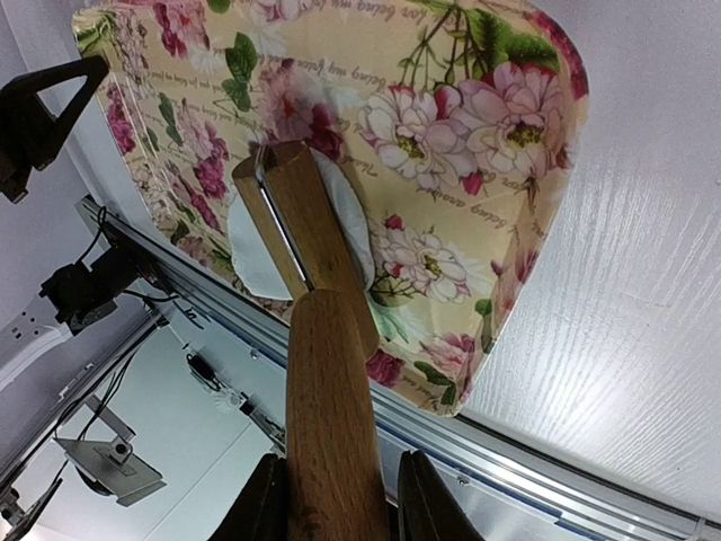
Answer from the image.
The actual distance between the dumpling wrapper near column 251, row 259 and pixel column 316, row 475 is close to 4 in.
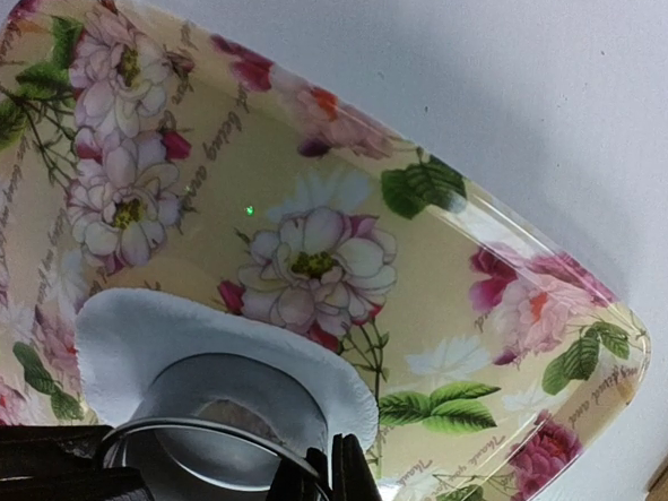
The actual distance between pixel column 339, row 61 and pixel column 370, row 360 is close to 3 in.
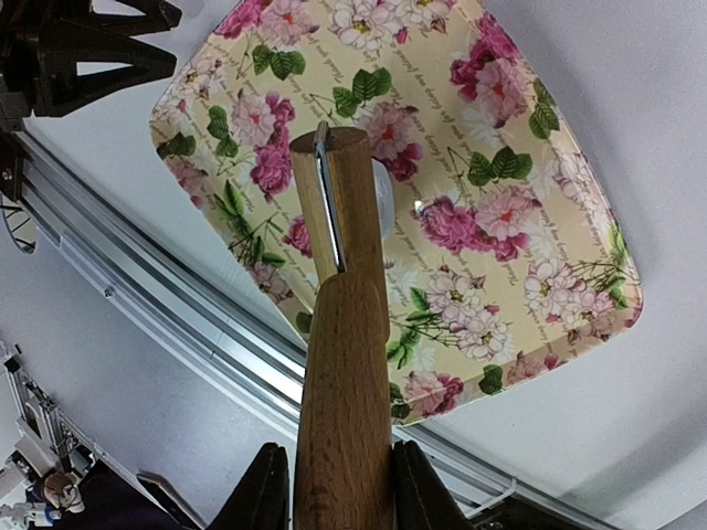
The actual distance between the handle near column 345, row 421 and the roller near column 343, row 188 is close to 3 in.
